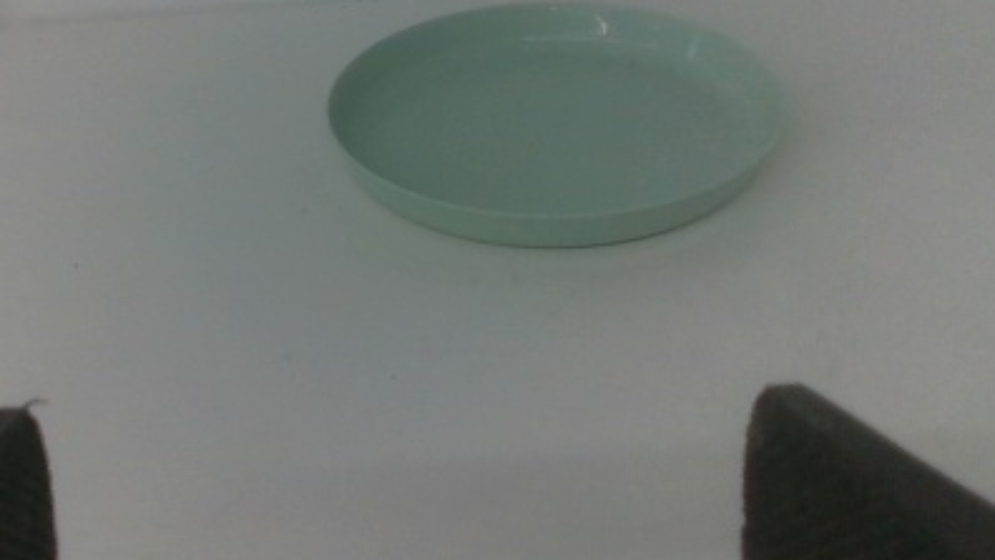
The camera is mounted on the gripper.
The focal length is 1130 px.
Straight-line distance, gripper fingertips to the mint green bowl at [561, 121]?

37.6 cm.

